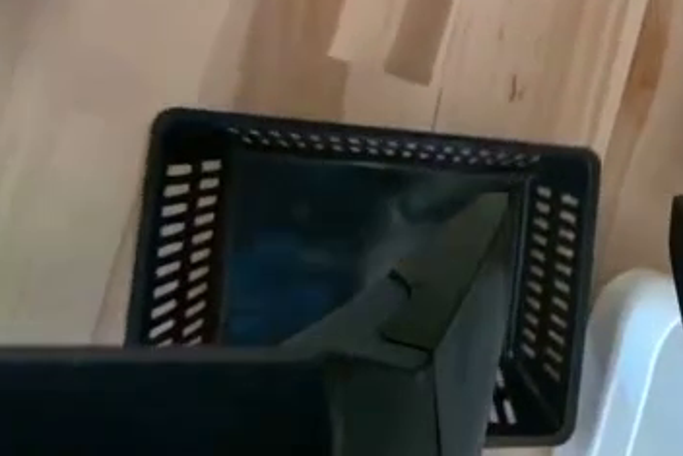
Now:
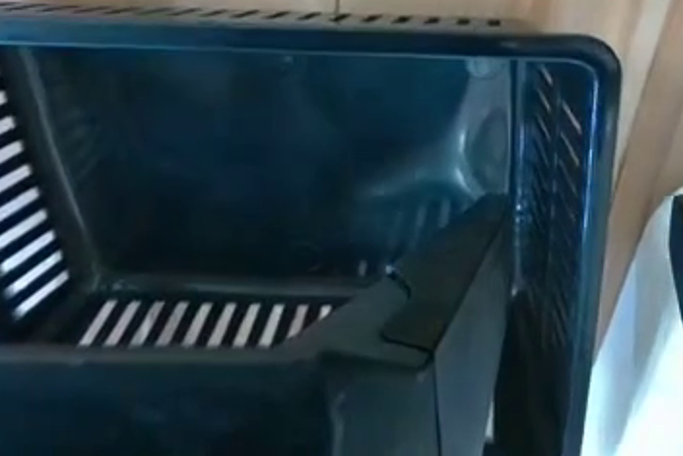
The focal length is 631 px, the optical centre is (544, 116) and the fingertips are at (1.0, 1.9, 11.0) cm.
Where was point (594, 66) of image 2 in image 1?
[589, 156]
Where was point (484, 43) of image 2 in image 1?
[515, 150]
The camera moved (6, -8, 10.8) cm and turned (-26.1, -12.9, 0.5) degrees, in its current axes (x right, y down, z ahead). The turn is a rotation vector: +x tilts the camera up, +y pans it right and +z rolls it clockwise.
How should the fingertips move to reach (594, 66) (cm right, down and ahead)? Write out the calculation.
Match in image 1: (589, 156)
Lens distortion: small
Without the rotation = (589, 156) rotated by (26.1, 12.9, -0.5) degrees = (748, -153)
Parallax in y = -153 - 66 = -219 px
Pixels from centre = -153 - 116 = -269 px
Depth = (focal length * move down - pixels from centre * move ahead) / parallax = (631 * (-8) - (-269) * 10.8) / (-219) = (-5048 - (-2905.2)) / (-219) = -2142.8 / (-219) = 9.8 cm
Right of the camera = (x - centre x) * depth / focal length = (594 - 544) * 9.8 / 631 = 0.8 cm
Down from the camera = (y - centre y) * depth / focal length = (66 - 116) * 9.8 / 631 = -0.8 cm
From the fingertips = (right, down, depth) - fingertips = (0.8, -0.8, 9.8) - (1.0, 1.9, 11.0) = (-0.2, -2.7, -1.2) cm
If I closed now, would that point be between the fingertips? no
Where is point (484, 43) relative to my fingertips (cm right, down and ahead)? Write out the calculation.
Match in image 1: (515, 150)
Lens distortion: small
Without the rotation = (515, 150) rotated by (26.1, 12.9, -0.5) degrees = (664, -156)
Parallax in y = -156 - 43 = -199 px
Pixels from centre = -156 - 116 = -272 px
Depth = (focal length * move down - pixels from centre * move ahead) / parallax = (631 * (-8) - (-272) * 10.8) / (-199) = (-5048 - (-2937.6)) / (-199) = -2110.4 / (-199) = 10.6 cm
Right of the camera = (x - centre x) * depth / focal length = (484 - 544) * 10.6 / 631 = -1.0 cm
Down from the camera = (y - centre y) * depth / focal length = (43 - 116) * 10.6 / 631 = -1.2 cm
From the fingertips = (right, down, depth) - fingertips = (-1.0, -1.2, 10.6) - (1.0, 1.9, 11.0) = (-2.0, -3.1, -0.4) cm
If I closed now, would that point be between the fingertips? no
